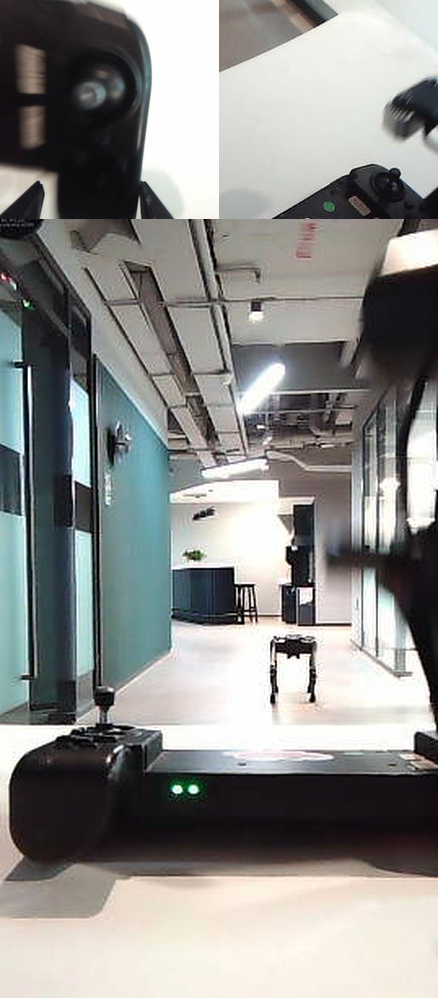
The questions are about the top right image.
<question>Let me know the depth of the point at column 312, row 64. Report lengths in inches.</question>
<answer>23.1</answer>
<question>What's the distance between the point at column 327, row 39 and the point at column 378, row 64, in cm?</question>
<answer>7.4</answer>
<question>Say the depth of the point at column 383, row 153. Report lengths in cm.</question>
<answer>52.2</answer>
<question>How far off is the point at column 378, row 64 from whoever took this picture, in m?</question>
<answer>0.627</answer>
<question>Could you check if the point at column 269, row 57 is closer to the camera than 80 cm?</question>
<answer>Yes.</answer>
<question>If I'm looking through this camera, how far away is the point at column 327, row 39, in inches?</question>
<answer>24.8</answer>
